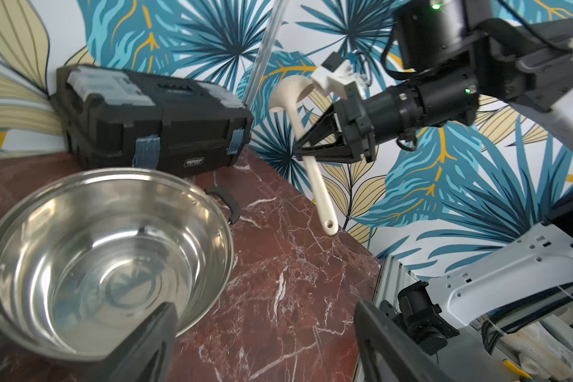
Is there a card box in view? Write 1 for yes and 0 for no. 0
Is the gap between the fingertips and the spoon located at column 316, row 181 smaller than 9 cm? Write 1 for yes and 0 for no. 0
